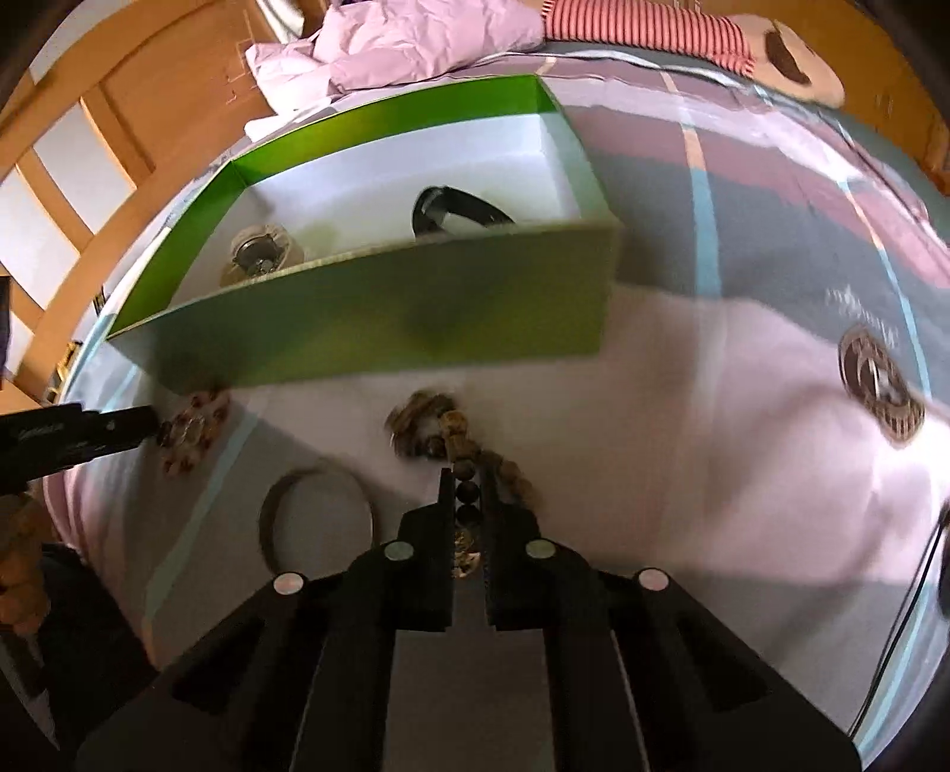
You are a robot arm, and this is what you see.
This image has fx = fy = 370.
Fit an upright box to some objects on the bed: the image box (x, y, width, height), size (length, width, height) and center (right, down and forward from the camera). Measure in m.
- green box: [108, 76, 510, 317], [0.304, 0.212, 0.069], [-0.096, -0.108, 0.195] m

